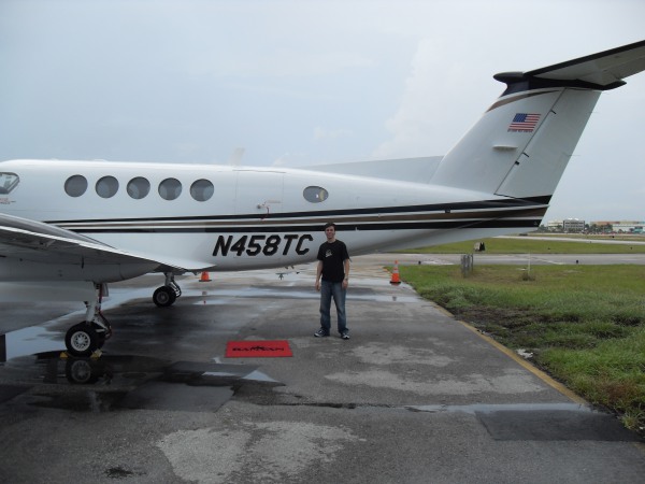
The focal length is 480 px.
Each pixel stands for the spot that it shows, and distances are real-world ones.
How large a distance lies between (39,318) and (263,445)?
308 inches

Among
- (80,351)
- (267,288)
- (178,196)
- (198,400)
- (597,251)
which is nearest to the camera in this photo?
(198,400)

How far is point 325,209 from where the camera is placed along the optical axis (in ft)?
29.1

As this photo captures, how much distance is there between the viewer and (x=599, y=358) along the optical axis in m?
6.47

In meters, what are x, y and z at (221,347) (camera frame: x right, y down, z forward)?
(-1.61, 1.69, 7.76)

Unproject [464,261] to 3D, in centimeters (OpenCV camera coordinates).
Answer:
(562, 78, 1911)

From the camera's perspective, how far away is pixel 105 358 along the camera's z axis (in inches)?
279

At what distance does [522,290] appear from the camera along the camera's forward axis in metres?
13.7

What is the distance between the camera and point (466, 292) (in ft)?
43.8

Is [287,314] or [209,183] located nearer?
[209,183]

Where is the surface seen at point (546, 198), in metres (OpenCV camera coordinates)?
(4.04, -0.78, 8.73)

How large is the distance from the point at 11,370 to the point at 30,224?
2.01 metres

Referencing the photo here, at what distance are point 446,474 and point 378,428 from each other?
0.96 m

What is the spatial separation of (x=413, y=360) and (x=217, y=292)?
883 centimetres

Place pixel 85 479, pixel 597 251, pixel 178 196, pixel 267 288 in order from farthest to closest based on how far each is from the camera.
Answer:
pixel 597 251
pixel 267 288
pixel 178 196
pixel 85 479

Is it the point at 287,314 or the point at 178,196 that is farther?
the point at 287,314

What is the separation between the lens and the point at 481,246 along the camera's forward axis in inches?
1266

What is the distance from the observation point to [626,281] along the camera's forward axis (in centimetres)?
1669

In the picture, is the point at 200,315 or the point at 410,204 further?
the point at 200,315

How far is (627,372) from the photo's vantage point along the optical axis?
237 inches

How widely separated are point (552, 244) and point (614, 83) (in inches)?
1889

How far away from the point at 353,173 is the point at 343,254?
178cm

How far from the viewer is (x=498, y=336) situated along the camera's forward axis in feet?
28.6
